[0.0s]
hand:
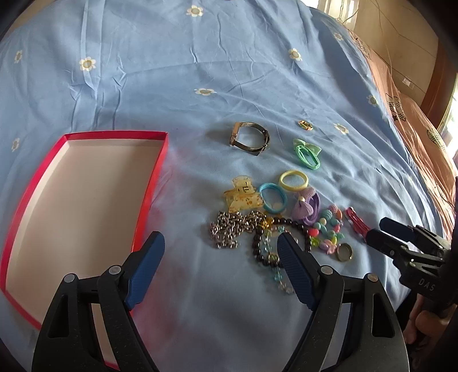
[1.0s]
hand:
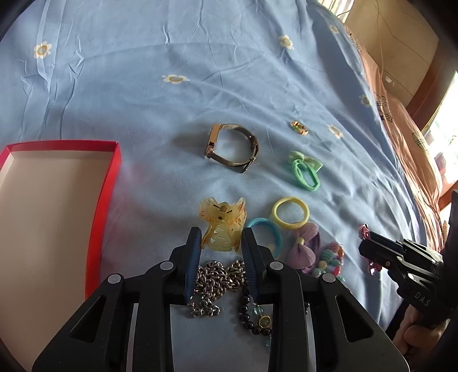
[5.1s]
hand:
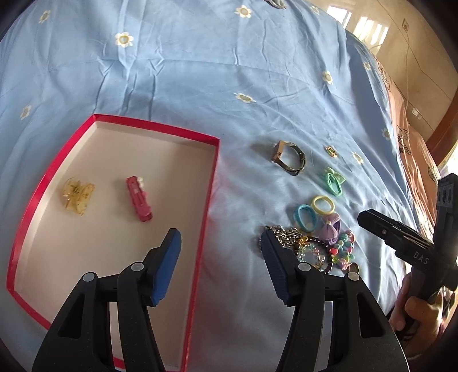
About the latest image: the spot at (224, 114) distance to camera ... 295 mm
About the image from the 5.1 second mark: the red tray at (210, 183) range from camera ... 201 mm
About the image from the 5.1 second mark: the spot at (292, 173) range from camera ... 262 mm
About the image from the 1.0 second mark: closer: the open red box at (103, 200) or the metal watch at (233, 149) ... the open red box
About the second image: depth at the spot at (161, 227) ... 140 mm
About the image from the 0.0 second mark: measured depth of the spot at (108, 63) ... 290 mm
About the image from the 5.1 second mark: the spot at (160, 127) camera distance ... 228 mm
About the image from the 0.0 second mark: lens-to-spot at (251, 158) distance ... 239 mm
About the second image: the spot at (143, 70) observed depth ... 250 mm
